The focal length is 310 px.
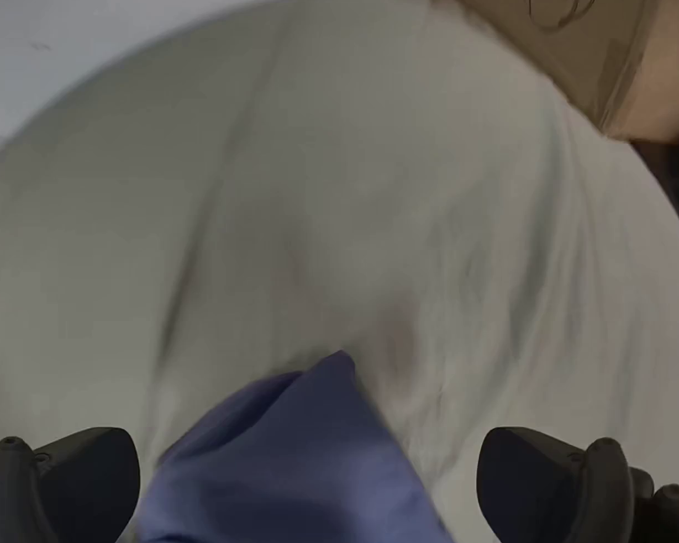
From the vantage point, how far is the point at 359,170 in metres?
0.232

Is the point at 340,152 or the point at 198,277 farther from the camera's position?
the point at 340,152

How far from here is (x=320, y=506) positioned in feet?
0.456

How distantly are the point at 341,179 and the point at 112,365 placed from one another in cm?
22.2

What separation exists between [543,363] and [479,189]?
0.428ft

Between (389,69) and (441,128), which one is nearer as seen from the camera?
(441,128)

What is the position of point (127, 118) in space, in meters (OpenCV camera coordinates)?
(-0.272, -0.207, 0.317)

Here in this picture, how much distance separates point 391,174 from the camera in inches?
9.00

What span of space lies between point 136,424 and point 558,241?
326 millimetres

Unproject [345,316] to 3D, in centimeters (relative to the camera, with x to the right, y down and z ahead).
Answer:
(0.3, 2.7, 18.7)

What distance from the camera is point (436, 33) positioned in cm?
33.2

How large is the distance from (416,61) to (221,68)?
0.240 metres

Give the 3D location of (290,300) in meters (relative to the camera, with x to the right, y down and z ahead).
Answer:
(-0.030, 0.018, 0.193)

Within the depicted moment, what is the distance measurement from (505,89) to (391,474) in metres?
0.362

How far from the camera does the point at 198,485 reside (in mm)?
142

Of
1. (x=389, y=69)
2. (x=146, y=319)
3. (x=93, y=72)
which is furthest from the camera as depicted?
(x=93, y=72)

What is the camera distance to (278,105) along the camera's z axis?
0.914ft

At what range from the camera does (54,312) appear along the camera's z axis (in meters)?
0.205

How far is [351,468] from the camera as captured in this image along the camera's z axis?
0.483ft

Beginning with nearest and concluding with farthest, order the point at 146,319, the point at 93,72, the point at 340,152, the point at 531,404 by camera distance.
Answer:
the point at 531,404, the point at 146,319, the point at 340,152, the point at 93,72

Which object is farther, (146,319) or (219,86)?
(219,86)

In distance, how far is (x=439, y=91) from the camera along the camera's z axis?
0.892 ft

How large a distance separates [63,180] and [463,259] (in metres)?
0.454
